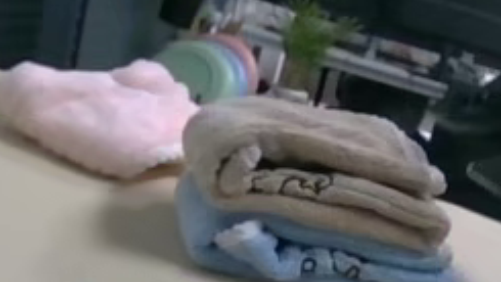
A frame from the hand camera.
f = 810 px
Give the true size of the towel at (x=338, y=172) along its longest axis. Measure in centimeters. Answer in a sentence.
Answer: Measured along its longest side, the towel at (x=338, y=172) is about 14.4 centimeters.
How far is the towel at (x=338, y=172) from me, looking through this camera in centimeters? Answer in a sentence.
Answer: In camera coordinates, the towel at (x=338, y=172) has a depth of 44.5 centimeters.
